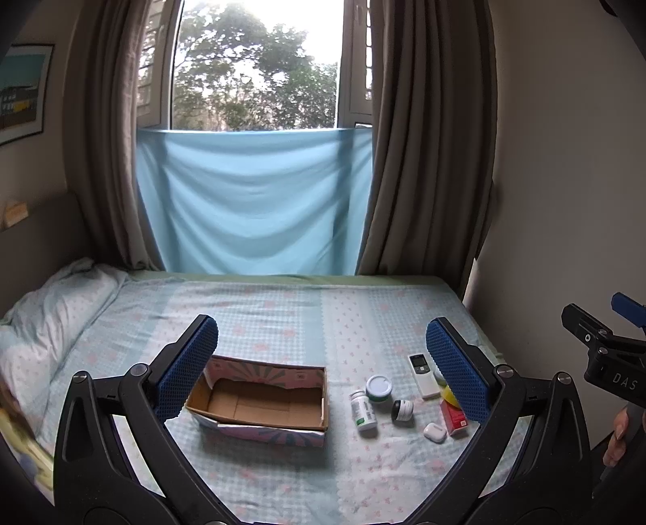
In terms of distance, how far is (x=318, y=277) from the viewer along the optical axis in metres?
1.05

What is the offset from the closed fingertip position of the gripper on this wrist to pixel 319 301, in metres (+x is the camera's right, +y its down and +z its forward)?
(-0.009, 0.165, 0.786)

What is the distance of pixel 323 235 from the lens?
1240mm

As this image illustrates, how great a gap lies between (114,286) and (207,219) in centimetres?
58.4

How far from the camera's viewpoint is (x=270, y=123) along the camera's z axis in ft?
3.44

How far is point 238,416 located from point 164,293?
2.066 ft

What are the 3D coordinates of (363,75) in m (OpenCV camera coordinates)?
(0.193, -0.804, 0.939)

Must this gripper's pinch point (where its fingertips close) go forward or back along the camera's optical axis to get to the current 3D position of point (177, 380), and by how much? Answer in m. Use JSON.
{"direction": "back", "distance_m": 0.058}

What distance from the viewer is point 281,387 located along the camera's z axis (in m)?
0.58

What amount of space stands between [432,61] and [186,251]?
1499 millimetres

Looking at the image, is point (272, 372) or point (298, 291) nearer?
point (272, 372)

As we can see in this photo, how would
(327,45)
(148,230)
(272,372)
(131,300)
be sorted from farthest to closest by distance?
(148,230) → (327,45) → (131,300) → (272,372)

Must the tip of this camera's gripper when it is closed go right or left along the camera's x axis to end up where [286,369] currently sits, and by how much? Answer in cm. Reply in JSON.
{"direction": "left", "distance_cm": 8.7}

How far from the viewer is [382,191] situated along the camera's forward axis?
95.3 cm

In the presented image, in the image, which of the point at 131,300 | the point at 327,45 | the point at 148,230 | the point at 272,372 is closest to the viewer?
the point at 272,372

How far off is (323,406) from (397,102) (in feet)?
3.30

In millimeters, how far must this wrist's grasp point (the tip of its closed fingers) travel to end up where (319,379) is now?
523

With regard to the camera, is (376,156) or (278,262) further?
(278,262)

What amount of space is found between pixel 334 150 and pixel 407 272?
0.67 meters

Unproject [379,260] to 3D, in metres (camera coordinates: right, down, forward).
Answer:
(0.263, 0.054, 1.115)

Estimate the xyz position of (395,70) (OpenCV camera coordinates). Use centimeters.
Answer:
(28.7, -69.5, 75.8)

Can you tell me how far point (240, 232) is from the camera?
3.916 feet

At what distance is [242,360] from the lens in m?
0.55

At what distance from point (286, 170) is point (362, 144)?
0.37 m

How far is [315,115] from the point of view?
3.448 feet

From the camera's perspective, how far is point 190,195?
109.4 centimetres
